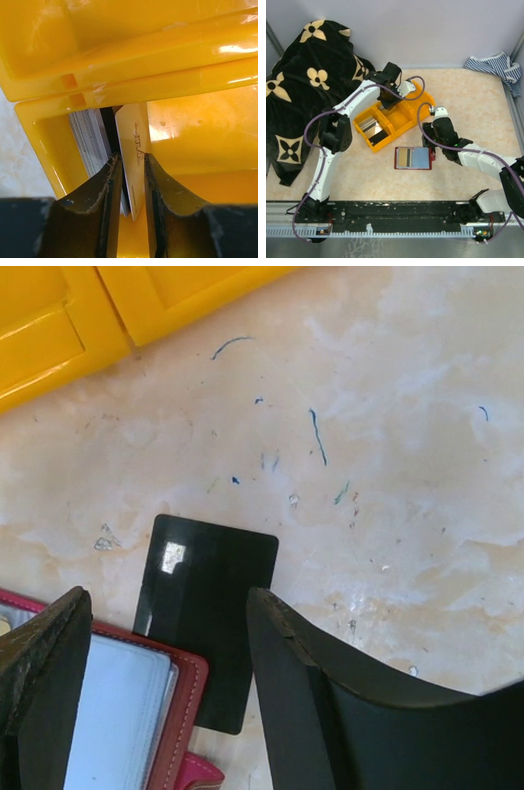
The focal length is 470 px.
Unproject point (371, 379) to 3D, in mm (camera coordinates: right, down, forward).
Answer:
(44, -62, 206)

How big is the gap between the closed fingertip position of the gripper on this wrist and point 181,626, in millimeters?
57

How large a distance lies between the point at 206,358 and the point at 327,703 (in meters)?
0.167

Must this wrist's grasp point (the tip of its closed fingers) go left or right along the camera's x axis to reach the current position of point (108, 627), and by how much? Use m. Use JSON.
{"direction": "left", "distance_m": 0.037}

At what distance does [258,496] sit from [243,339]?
68 mm

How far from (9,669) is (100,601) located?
0.409 feet

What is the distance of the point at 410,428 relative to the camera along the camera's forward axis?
206mm

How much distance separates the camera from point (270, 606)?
12.6cm

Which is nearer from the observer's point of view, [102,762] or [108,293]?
[108,293]

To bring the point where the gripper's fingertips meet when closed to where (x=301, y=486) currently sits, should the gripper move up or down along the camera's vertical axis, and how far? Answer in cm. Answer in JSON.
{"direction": "up", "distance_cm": 3.9}

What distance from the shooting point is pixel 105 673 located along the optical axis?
187mm

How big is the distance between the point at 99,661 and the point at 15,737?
4.71 inches

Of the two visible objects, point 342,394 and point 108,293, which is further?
point 342,394

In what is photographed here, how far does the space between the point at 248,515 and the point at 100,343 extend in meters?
0.090

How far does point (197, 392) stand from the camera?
0.667ft

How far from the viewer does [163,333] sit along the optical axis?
18.0 centimetres

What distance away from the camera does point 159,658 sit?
7.38 inches

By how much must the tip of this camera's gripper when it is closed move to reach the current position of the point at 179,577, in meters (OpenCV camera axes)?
(-0.007, 0.000, 0.053)

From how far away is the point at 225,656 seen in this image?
0.652 feet

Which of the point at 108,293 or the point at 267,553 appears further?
the point at 267,553

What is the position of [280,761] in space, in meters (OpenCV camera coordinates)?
(0.004, 0.052, 0.106)

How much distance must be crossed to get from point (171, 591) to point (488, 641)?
129mm

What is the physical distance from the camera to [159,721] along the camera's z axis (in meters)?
0.186

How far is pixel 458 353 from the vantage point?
0.207 metres

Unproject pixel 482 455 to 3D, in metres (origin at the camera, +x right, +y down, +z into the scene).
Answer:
(0.087, -0.029, 0.206)
